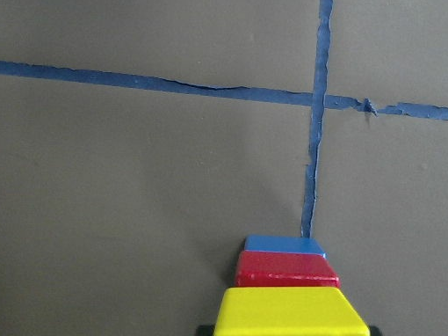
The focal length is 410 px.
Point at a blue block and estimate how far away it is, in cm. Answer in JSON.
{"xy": [256, 243], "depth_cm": 26.8}
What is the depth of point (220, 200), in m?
0.292
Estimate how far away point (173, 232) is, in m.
0.290
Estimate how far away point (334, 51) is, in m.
0.304
